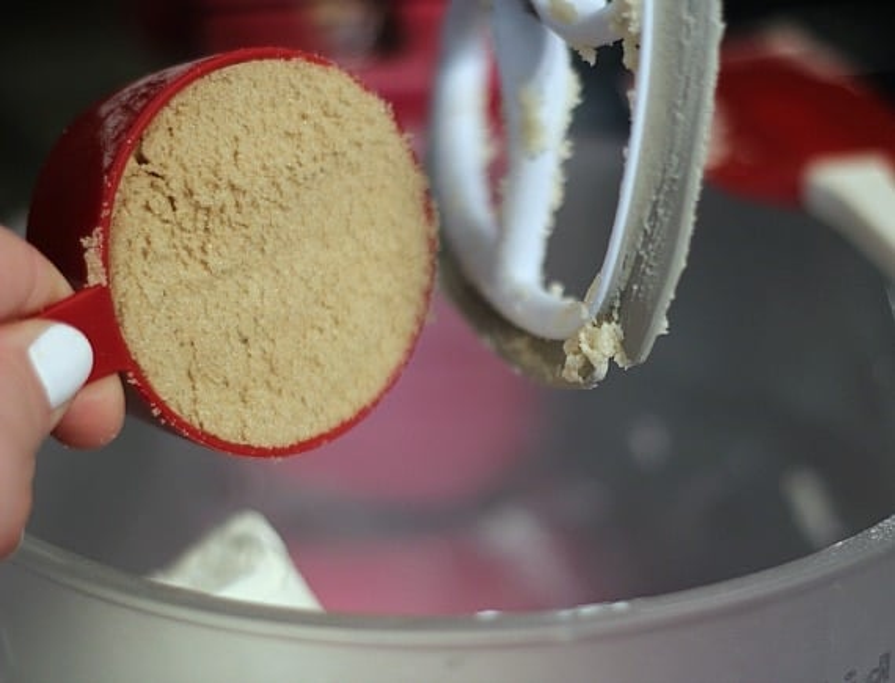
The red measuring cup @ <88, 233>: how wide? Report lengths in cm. About 6.2 cm.
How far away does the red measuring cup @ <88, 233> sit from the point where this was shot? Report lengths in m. Roughly 0.352 m.
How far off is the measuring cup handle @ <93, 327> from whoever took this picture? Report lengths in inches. 13.6 in or so.
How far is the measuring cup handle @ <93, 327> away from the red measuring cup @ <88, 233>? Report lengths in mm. I get 18 mm.
